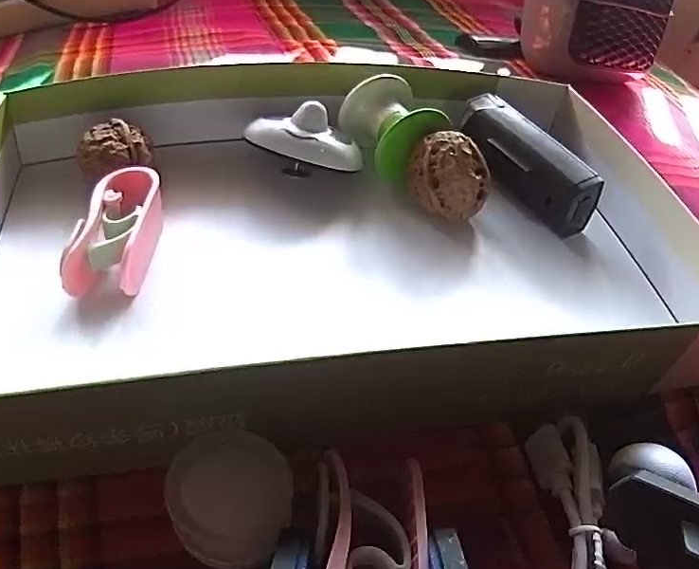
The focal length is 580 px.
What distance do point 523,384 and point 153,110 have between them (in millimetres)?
168

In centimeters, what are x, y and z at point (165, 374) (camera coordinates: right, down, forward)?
(-3.5, 1.6, 10.6)

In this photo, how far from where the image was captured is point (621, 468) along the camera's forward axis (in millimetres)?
127

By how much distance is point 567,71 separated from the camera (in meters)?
0.343

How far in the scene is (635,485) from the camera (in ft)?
0.361

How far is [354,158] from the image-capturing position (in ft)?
0.686

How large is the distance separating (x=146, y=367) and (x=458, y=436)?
86 mm

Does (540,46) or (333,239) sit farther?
(540,46)

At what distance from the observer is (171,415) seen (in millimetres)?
116

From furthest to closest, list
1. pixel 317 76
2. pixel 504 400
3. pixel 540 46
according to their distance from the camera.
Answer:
pixel 540 46, pixel 317 76, pixel 504 400

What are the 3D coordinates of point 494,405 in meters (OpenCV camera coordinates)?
(0.037, 0.030, 0.143)

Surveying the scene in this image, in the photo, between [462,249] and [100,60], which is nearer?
[462,249]

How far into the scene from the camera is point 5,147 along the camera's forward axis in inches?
7.44

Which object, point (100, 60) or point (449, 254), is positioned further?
point (100, 60)

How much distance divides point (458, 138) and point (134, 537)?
159 millimetres

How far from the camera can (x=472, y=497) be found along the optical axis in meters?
0.136

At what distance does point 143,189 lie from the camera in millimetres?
183

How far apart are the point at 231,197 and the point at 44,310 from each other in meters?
0.077

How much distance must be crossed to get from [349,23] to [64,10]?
19.5cm

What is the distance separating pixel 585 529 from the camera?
0.386 feet

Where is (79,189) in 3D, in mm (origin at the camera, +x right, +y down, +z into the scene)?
(-101, -39, 202)

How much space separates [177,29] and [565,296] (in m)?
0.279

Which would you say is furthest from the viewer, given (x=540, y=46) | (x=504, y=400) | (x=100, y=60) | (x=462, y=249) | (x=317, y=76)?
(x=540, y=46)
